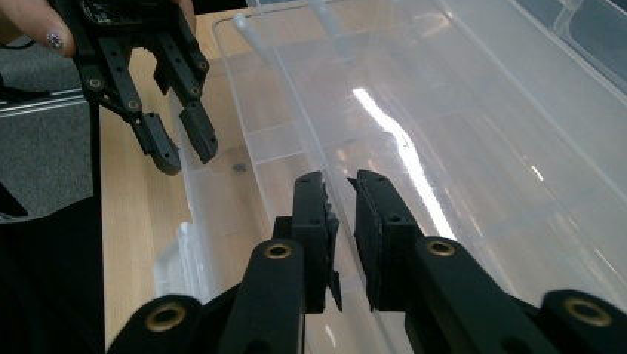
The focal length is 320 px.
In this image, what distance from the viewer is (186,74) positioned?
0.723 feet

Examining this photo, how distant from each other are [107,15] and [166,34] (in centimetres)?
3.6

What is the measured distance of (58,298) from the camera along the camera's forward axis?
0.31 meters

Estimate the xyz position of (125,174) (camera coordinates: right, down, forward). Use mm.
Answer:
(-185, -3, 316)

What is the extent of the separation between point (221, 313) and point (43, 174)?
1.31m

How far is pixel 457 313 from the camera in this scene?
5.2 centimetres

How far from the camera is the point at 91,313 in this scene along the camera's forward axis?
1.029 ft

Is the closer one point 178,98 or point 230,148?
point 178,98

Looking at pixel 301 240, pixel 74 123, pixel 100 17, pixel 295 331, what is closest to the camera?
pixel 295 331

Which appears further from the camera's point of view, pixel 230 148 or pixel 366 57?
pixel 230 148

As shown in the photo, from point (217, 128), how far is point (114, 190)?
0.379 feet

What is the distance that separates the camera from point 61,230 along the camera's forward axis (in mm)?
363

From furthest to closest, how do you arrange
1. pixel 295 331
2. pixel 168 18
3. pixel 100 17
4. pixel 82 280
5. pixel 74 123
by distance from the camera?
pixel 74 123
pixel 82 280
pixel 168 18
pixel 100 17
pixel 295 331

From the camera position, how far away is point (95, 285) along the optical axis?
1.072 feet

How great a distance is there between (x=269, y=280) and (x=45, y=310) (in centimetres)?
32.7

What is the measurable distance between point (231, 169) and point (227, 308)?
26.8cm

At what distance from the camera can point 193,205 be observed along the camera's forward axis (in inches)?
7.47

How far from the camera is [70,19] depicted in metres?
0.19

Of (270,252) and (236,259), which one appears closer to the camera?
(270,252)

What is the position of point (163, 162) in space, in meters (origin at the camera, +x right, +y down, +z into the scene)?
(-0.095, -0.009, 0.204)

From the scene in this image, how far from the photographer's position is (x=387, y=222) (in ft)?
0.24

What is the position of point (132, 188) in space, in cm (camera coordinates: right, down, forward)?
(-17.3, 1.1, 30.7)
